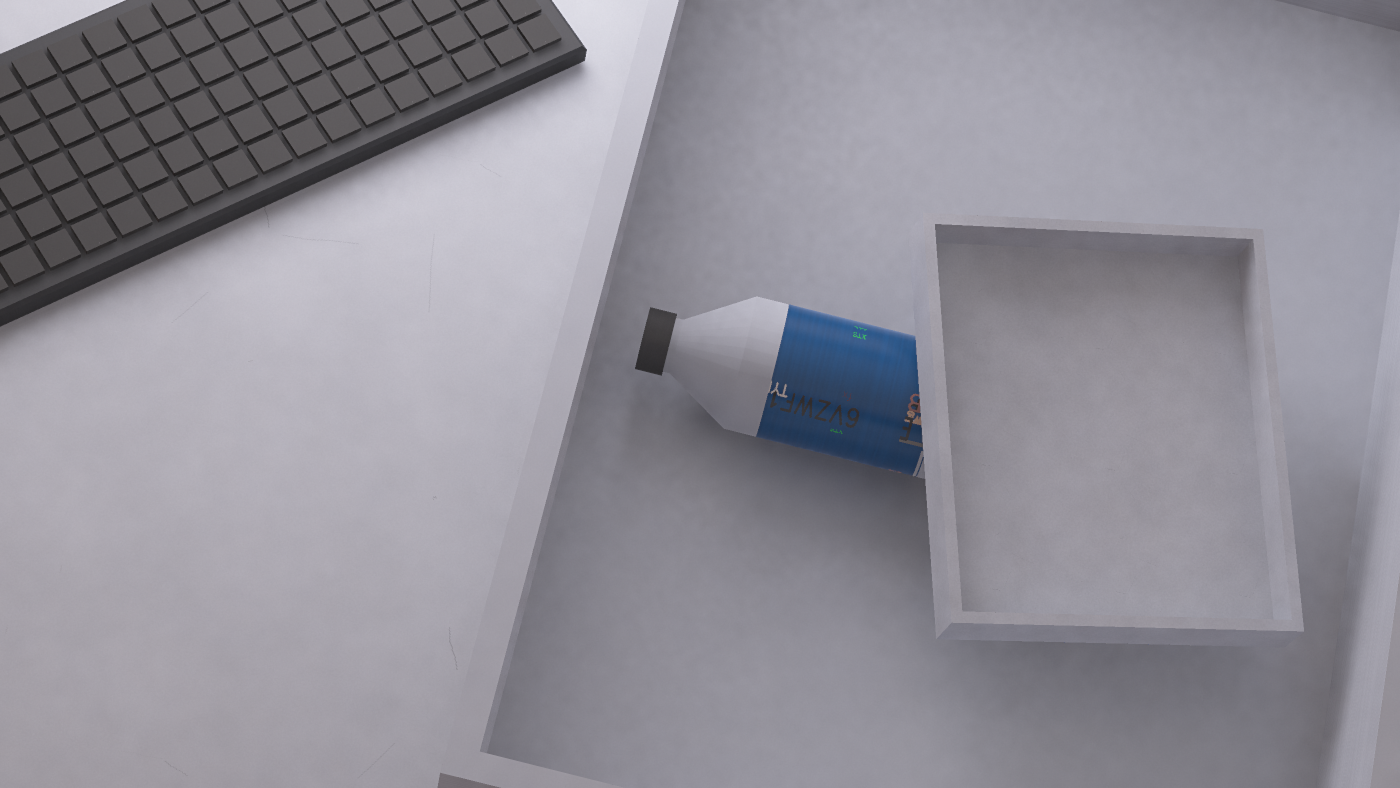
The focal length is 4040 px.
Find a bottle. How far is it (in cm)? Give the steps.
Position in the image: (797, 378)
Opposite edges: (642, 338), (919, 407)
Size in pixels = √((919 − 642)² + (407 − 338)²) = 285 px
True size ≈ 13.3 cm
Depth = focal length × true size / size in pixels = 4040 × 13.3 / 285 = 188.5 cm
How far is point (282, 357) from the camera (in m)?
1.90
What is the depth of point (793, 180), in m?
1.98
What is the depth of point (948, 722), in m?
1.85
